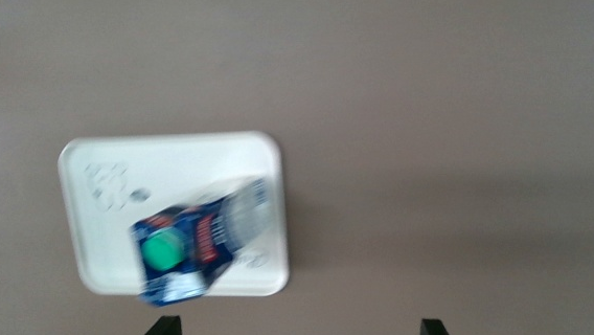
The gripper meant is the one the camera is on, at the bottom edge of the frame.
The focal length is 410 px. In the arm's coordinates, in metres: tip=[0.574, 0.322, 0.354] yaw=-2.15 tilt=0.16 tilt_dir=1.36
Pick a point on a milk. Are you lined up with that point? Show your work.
Milk: pixel (195, 239)
Going straight down, the gripper lands at: (362, 180)
Gap right in the picture ≈ -0.136 m
Gap up in the picture ≈ -0.023 m
Picture right, in the arm's axes = (cos(yaw), sin(yaw)) = (cos(-2.15), sin(-2.15)) = (-0.547, -0.837)
Picture up, in the arm's axes = (-sin(yaw), cos(yaw)) = (0.837, -0.547)
Move = gap right × picture right + gap up × picture up = -0.136 × (-0.547, -0.837) + (-0.023) × (0.837, -0.547) = (0.055, 0.126) m
Goal = tip + move = (0.574, 0.322) + (0.055, 0.126) = (0.629, 0.448) m
Distance to move = √(0.055² + 0.126²) = 0.137 m
Lined up (within 0.02 m)? 0.137 ≥ 0.02, so no
